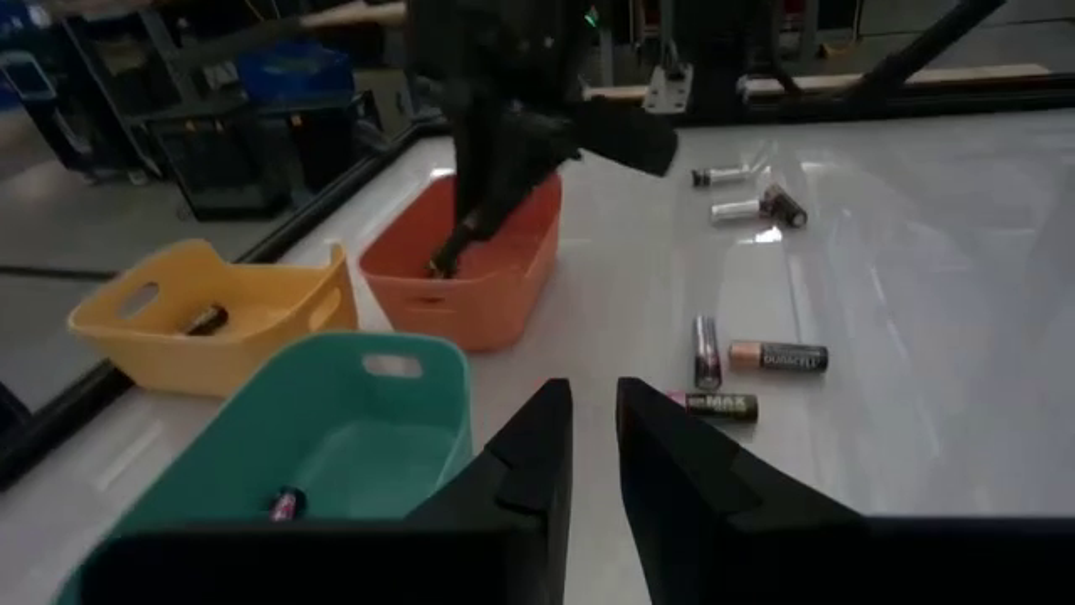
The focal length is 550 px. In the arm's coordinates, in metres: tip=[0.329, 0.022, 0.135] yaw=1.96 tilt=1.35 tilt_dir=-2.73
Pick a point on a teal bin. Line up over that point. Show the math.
Teal bin: at (361, 412)
Spot straight below the gripper: below the image
Offset right in the image ≈ -0.117 m
Offset up in the image ≈ 0.133 m
Image right, in the arm's axes = (cos(yaw), sin(yaw)) = (cos(1.96), sin(1.96)) = (-0.379, 0.925)
Image up, in the arm's axes = (-sin(yaw), cos(yaw)) = (-0.925, -0.379)
Move = offset right · image right + offset up · image up = -0.117 · (-0.379, 0.925) + 0.133 · (-0.925, -0.379) = (-0.079, -0.159) m
Target = tip + move = (0.329, 0.022) + (-0.079, -0.159) = (0.250, -0.137) m
Distance to move = √((-0.079)² + (-0.159)²) = 0.178 m
Lined up to begin with (within 0.02 m)? 0.178 ≥ 0.02, so no
